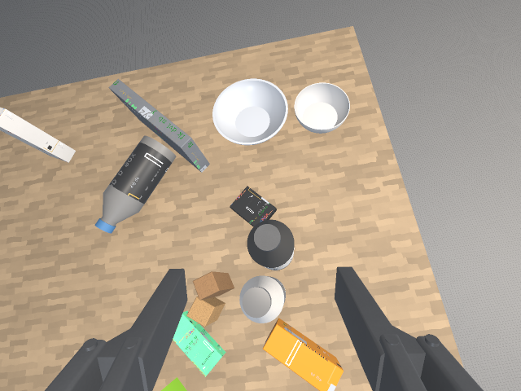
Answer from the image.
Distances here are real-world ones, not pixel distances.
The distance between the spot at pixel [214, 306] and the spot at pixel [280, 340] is 3.9 inches.
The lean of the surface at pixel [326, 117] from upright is 90°.
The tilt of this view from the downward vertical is 18°.
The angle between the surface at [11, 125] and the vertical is 0°.
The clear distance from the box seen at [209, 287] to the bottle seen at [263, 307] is 1.2 inches.
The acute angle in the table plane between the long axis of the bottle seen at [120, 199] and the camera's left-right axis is 61°.
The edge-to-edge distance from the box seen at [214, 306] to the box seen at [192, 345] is 0.6 inches.
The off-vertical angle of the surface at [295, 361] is 90°.
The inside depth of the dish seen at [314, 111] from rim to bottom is 1.4 inches.
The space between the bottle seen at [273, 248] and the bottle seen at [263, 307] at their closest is 0.4 inches.
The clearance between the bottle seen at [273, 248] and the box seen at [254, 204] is 0.5 inches.
